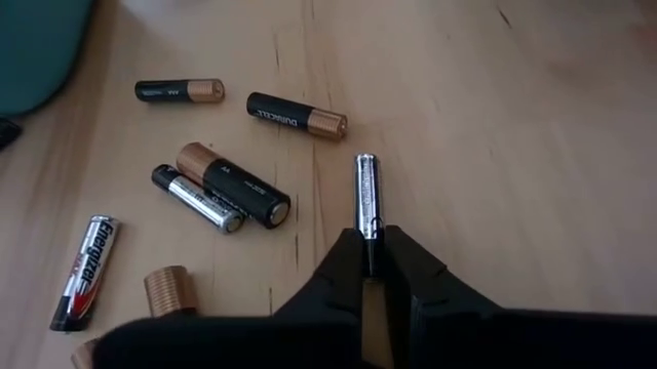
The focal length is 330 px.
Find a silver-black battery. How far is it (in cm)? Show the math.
Location: (74, 312)
Endpoints: (72, 269), (100, 280)
Apparent size = sqrt((100 - 72)^2 + (280 - 269)^2) = 30 px
True size: about 1.1 cm
Depth = focal length * true size / apparent size = 330 * 1.1 / 30 = 12.1 cm
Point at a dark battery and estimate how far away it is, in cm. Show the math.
Location: (233, 185)
Endpoints: (223, 200), (241, 169)
Apparent size = sqrt((241 - 223)^2 + (200 - 169)^2) = 36 px
True size: about 1.3 cm
Depth = focal length * true size / apparent size = 330 * 1.3 / 36 = 11.9 cm
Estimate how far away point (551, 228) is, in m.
0.102
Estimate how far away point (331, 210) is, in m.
0.119
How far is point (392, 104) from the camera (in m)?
0.130
